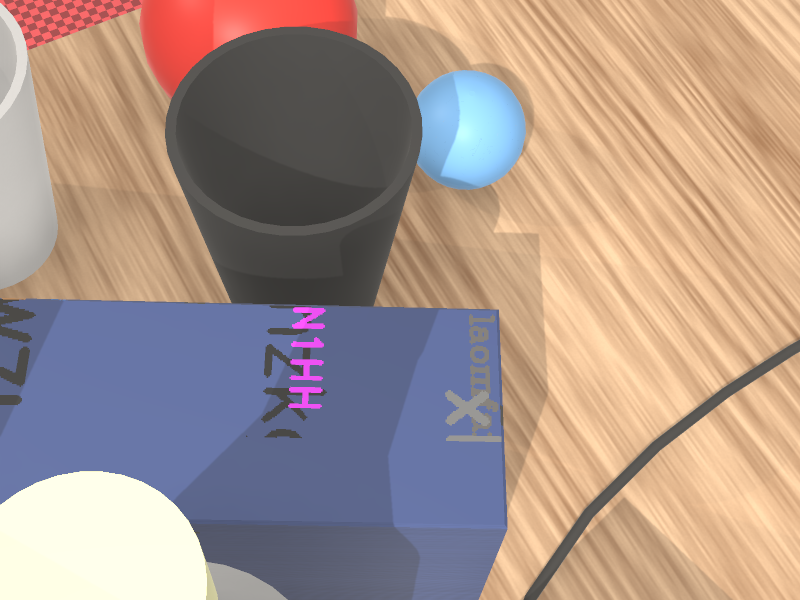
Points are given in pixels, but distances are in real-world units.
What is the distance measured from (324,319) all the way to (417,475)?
1.93 inches

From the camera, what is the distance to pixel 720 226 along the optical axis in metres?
0.442

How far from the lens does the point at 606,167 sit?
45.2 cm

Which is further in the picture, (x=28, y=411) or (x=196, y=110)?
(x=196, y=110)

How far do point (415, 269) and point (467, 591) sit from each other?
0.129 meters

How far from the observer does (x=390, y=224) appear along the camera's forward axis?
1.137ft

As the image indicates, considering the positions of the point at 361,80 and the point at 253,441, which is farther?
the point at 361,80

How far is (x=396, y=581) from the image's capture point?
1.091ft

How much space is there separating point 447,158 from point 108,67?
14.5cm

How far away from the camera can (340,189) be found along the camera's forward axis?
1.330ft

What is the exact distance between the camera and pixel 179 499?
28.8cm

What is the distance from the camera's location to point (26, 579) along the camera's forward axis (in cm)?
14.0

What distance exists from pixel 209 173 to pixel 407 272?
89 mm

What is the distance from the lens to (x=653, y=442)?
39.7 centimetres

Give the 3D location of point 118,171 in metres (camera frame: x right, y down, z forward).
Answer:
(-0.104, -0.048, 0.442)

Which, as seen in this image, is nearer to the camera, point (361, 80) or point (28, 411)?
point (28, 411)

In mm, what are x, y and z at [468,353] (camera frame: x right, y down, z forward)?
(18, 14, 310)
